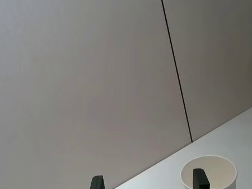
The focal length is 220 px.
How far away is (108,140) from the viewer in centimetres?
54.6

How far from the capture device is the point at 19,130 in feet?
1.482

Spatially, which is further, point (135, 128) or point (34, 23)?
point (135, 128)

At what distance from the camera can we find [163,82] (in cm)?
58.7

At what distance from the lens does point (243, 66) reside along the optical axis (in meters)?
0.710

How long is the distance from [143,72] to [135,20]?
122 millimetres

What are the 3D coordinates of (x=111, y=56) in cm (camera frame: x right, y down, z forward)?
(-3.2, -8.5, 51.0)

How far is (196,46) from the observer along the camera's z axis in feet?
2.008

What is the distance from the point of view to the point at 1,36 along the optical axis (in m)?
0.414

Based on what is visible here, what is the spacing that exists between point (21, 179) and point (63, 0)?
1.245ft

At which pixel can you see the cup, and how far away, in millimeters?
(219, 171), 362 millimeters

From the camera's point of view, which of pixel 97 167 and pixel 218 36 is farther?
pixel 218 36

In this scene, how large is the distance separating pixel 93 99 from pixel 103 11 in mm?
193

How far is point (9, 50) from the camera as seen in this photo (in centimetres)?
42.2

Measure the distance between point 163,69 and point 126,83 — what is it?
0.111m

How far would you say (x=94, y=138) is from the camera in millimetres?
529

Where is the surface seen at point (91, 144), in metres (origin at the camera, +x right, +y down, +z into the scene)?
(-0.083, 0.119, 0.526)

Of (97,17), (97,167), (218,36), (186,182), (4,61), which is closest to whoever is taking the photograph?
(186,182)
